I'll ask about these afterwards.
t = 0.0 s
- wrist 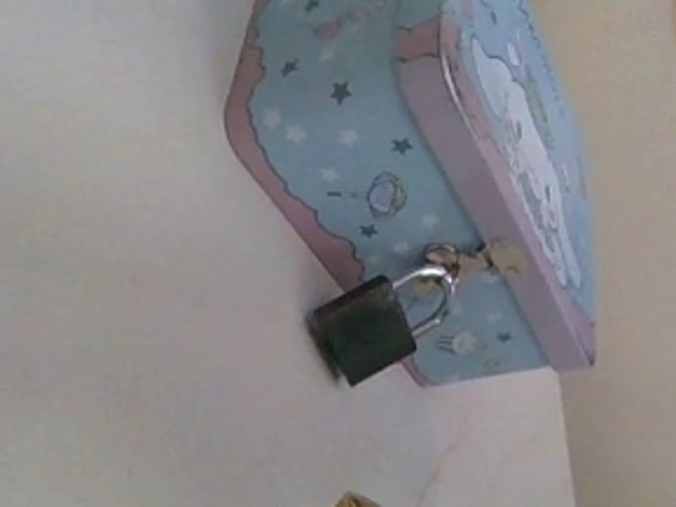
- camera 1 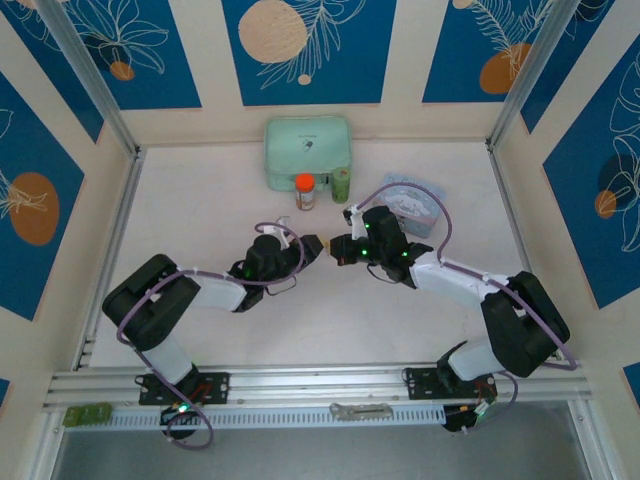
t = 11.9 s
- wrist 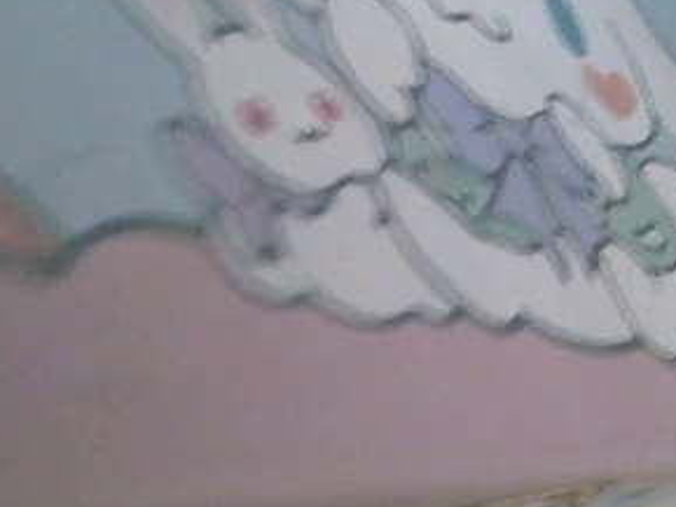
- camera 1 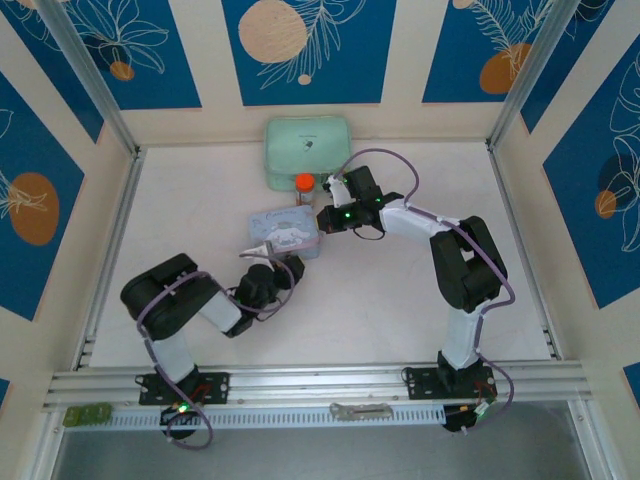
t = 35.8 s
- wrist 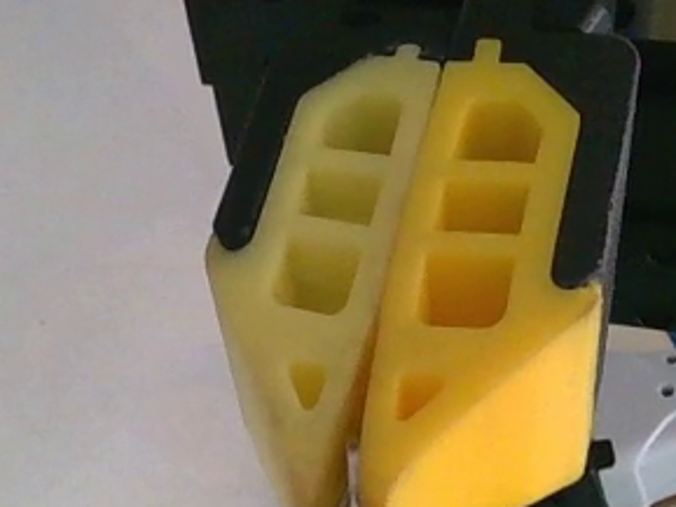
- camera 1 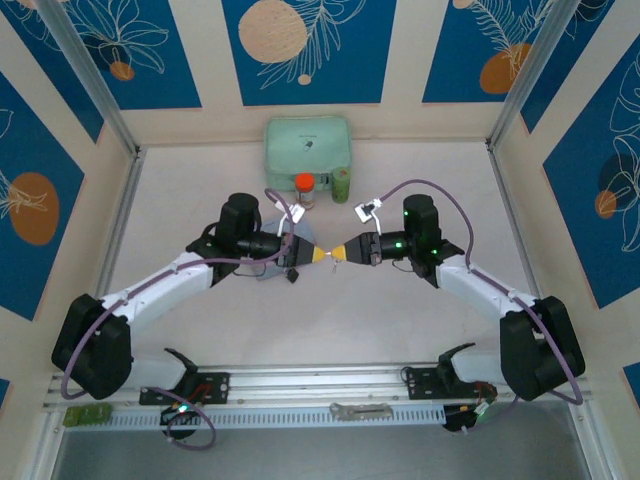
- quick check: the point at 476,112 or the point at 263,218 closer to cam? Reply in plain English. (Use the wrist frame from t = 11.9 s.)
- The point at 263,218, I think.
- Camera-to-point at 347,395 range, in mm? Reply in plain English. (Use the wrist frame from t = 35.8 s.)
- It's roughly 105 mm from the lens.
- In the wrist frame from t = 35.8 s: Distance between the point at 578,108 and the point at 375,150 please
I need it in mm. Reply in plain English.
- About 29 mm.
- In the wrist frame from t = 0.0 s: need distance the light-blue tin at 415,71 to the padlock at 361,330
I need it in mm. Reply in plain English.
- Close to 94 mm.
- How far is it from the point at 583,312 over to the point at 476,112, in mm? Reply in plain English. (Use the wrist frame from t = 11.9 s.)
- Close to 17 mm.
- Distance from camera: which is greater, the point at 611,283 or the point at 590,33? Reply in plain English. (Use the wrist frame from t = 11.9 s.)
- The point at 590,33, by depth.
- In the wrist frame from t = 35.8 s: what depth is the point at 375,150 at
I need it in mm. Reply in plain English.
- Its depth is about 131 mm.
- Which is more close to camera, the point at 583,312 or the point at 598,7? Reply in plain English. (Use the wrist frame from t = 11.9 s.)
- The point at 583,312 is in front.
